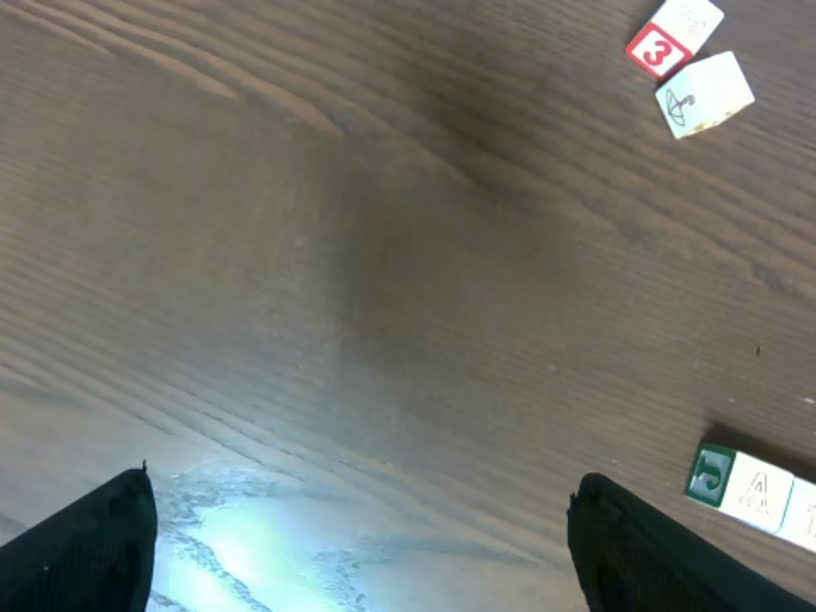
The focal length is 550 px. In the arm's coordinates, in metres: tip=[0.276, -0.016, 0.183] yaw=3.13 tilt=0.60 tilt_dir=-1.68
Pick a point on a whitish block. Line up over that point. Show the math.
Whitish block: at (706, 94)
Spot straight below the gripper: (334, 424)
Error right in the picture ≈ 0.189 m
Error up in the picture ≈ 0.173 m
Picture right, in the arm's axes = (cos(yaw), sin(yaw)) = (cos(3.13), sin(3.13)) = (-1.000, 0.012)
Picture up, in the arm's axes = (-sin(yaw), cos(yaw)) = (-0.012, -1.000)
Move = error right · picture right + error up · picture up = 0.189 · (-1.000, 0.012) + 0.173 · (-0.012, -1.000) = (-0.191, -0.171) m
Target = tip + move = (0.276, -0.016) + (-0.191, -0.171) = (0.085, -0.187) m
Distance to move = √((-0.191)² + (-0.171)²) = 0.256 m
Already lined up (within 0.02 m)? 0.256 ≥ 0.02, so no
